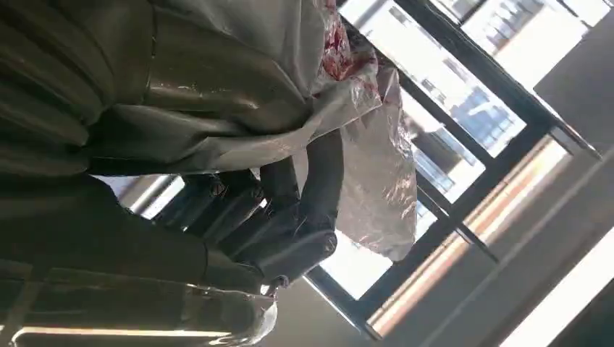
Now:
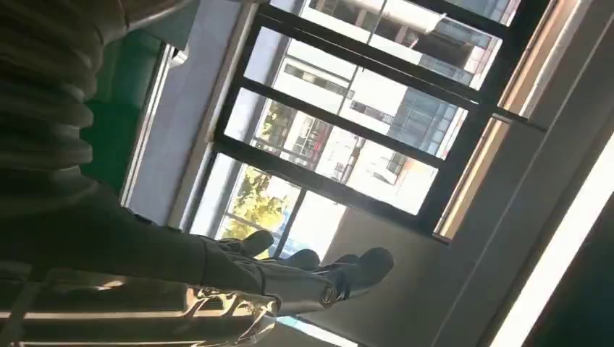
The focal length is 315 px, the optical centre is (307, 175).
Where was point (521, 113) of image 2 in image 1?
[482, 238]
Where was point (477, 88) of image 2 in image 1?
[451, 201]
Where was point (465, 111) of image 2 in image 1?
[435, 218]
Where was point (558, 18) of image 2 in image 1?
[536, 166]
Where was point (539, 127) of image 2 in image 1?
[493, 256]
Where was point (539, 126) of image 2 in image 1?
[493, 256]
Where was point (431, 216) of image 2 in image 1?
[370, 307]
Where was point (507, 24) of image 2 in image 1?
[494, 155]
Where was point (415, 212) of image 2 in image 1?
[357, 299]
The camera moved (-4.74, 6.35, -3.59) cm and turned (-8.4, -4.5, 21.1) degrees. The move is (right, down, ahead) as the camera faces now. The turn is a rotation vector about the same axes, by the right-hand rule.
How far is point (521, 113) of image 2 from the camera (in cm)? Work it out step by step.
In image 1: (482, 238)
Lens distortion: small
Corrected for the turn = (482, 238) rotated by (8.4, 4.5, -21.1) degrees = (518, 119)
Parallax in y = 119 - 113 = 6 px, too small to triangulate
Depth by eye ≈ 236.5 cm
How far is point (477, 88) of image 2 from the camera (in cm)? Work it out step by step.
In image 1: (451, 201)
Lens distortion: small
Corrected for the turn = (451, 201) rotated by (8.4, 4.5, -21.1) degrees = (474, 95)
Parallax in y = 95 - 88 = 7 px, too small to triangulate
Depth by eye ≈ 246.4 cm
